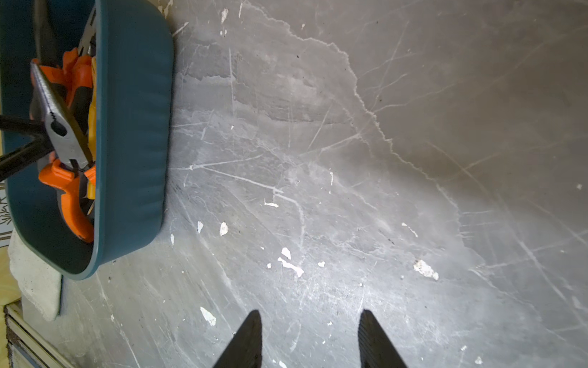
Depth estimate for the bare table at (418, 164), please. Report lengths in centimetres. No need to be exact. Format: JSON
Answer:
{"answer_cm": 15}
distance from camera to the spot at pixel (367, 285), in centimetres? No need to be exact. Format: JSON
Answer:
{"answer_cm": 17}
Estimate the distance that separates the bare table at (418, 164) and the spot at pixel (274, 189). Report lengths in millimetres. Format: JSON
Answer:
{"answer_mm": 106}
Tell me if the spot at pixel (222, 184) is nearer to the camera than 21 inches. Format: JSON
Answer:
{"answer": true}
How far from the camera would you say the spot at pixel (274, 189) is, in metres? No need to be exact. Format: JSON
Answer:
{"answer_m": 0.19}
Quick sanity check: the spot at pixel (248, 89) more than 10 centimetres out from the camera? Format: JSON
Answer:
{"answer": true}
